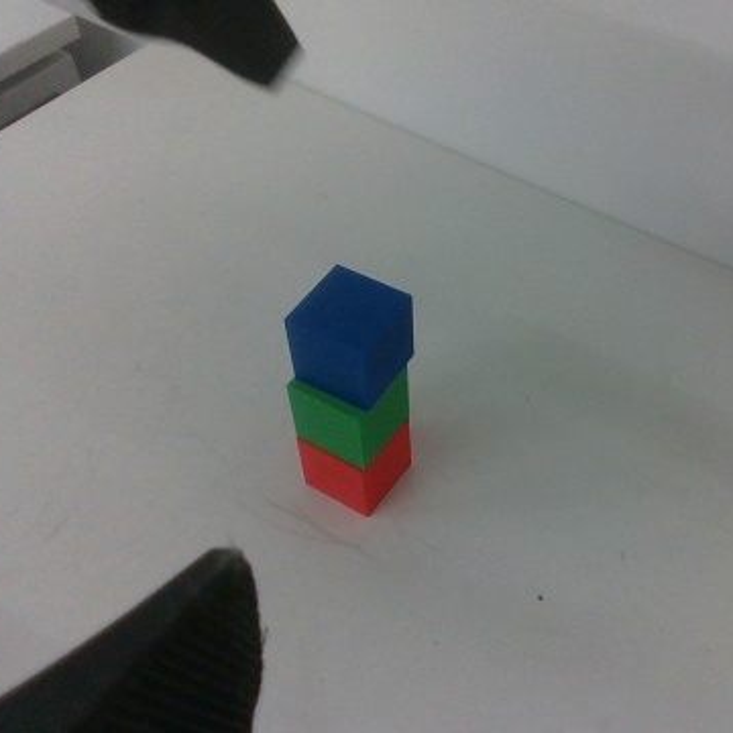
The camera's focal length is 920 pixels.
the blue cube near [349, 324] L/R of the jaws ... left
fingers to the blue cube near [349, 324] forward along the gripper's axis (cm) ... 35.4
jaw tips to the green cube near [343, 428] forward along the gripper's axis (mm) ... 377
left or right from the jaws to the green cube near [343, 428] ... left
